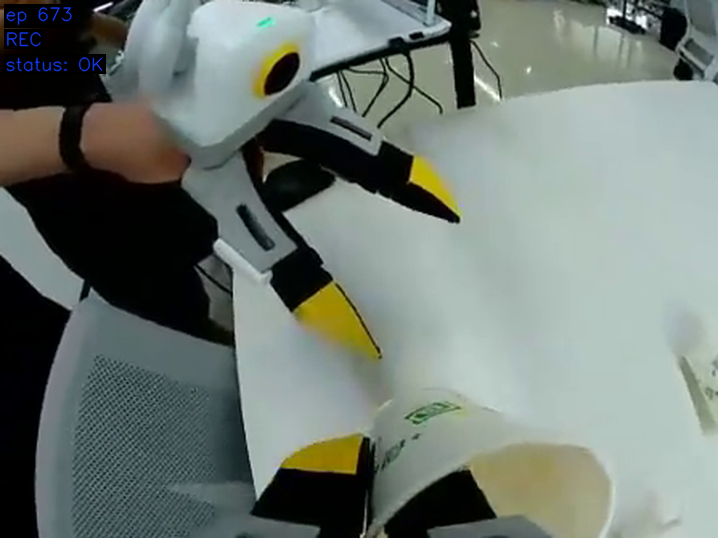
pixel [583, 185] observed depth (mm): 325
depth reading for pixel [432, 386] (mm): 257
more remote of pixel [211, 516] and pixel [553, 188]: pixel [553, 188]
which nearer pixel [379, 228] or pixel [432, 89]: pixel [379, 228]
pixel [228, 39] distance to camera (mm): 94
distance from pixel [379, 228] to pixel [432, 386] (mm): 177
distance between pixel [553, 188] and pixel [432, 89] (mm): 1800
